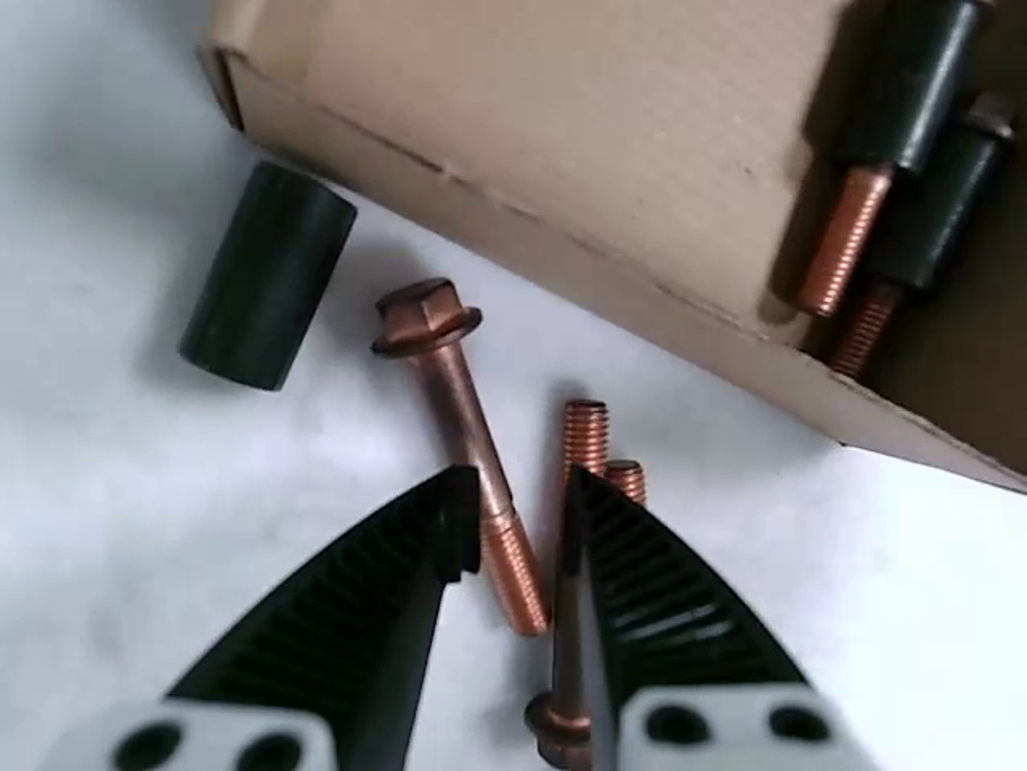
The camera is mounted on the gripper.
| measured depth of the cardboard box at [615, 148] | 13.8 centimetres |
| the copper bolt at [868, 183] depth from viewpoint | 14.8 centimetres |
